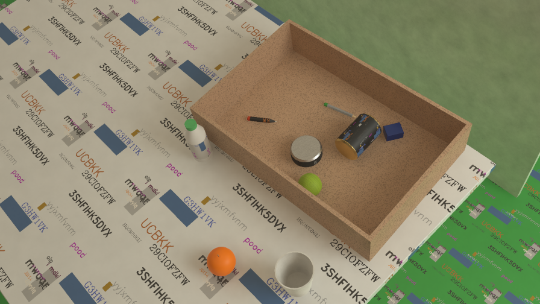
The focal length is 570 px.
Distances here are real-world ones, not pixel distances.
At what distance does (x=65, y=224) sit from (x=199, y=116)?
457 millimetres

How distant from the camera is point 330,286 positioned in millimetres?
1341

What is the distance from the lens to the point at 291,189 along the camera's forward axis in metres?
1.395

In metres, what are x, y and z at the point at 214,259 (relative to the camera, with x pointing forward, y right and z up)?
(1.347, -0.130, -0.252)

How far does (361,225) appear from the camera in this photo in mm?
1409

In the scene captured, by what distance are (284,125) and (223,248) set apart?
412mm

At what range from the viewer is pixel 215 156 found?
62.07 inches

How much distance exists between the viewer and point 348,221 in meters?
1.293

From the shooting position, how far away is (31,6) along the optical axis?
200.9cm

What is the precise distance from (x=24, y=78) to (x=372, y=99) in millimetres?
1097

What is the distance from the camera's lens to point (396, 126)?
1.517 m

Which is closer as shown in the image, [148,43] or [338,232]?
[338,232]

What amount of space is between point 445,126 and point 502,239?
29.38 inches

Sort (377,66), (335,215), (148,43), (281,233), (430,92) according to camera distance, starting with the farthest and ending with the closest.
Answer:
(377,66) > (430,92) > (148,43) > (281,233) > (335,215)

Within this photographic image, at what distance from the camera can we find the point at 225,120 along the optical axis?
1.633 m

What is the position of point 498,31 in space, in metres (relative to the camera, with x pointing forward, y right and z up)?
(1.602, 0.641, 0.338)
